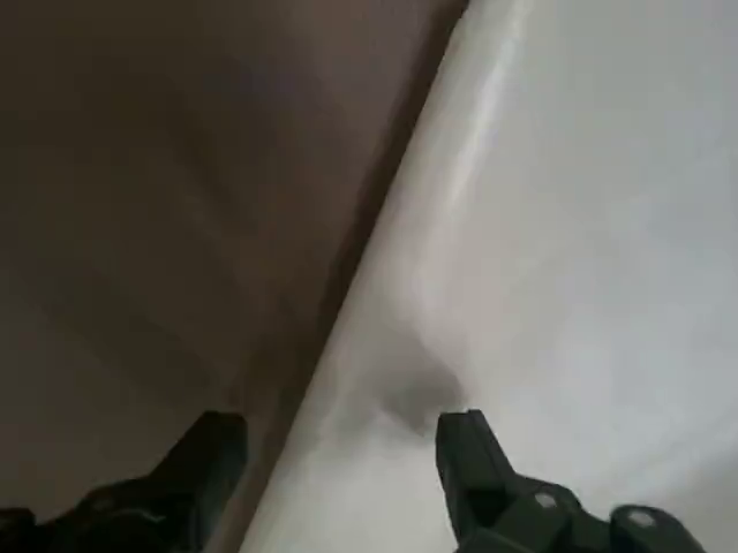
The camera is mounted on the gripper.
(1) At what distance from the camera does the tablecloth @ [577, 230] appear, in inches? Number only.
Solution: 5.5
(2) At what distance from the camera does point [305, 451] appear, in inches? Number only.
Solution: 6.3
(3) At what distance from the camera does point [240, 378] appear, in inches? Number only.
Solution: 6.0
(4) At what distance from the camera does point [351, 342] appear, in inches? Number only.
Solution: 5.7
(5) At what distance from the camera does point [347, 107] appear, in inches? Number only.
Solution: 4.8
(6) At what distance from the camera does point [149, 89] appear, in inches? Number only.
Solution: 4.4
